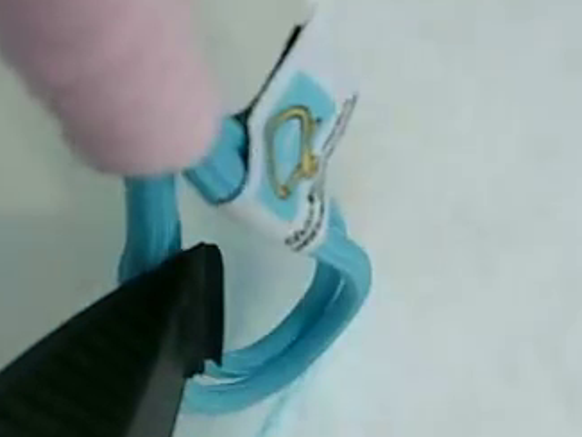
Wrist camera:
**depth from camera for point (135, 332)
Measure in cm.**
12

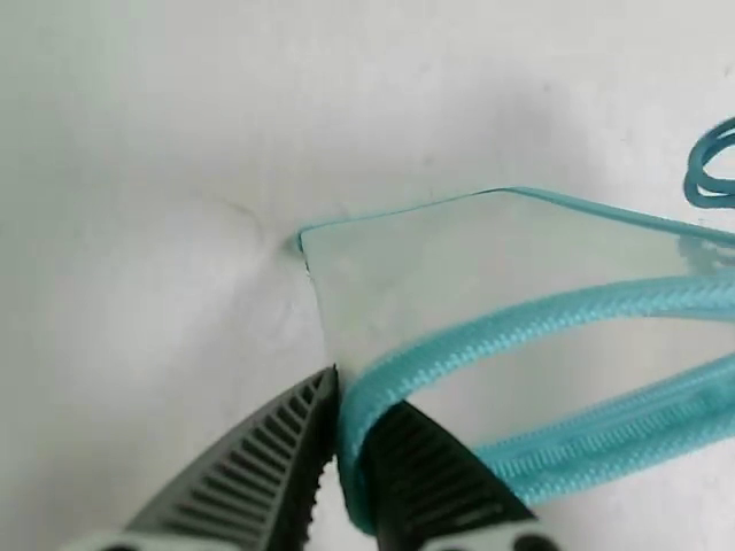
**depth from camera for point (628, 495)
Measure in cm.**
29

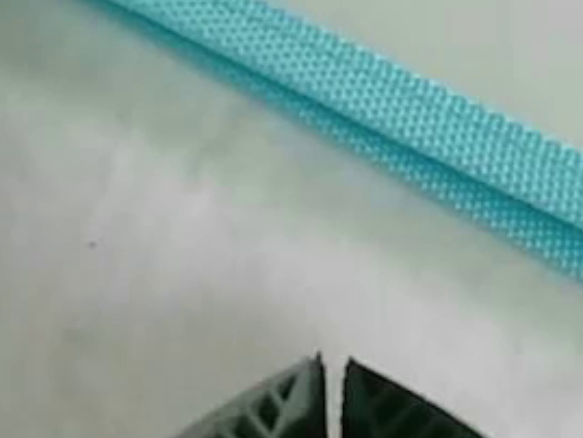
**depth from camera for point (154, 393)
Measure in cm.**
18

